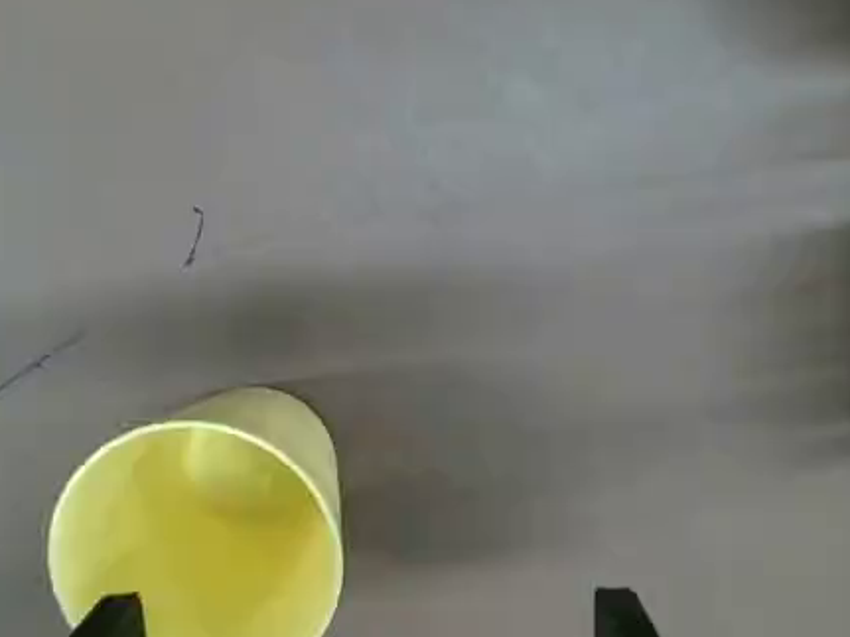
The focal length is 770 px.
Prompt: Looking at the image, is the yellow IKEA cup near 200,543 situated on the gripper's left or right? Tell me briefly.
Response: Left!

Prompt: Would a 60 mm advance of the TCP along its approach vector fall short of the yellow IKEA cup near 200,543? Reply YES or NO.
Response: YES

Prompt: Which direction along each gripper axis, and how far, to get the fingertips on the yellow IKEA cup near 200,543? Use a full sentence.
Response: Move the gripper 64 mm left, 28 mm down and 94 mm forward.

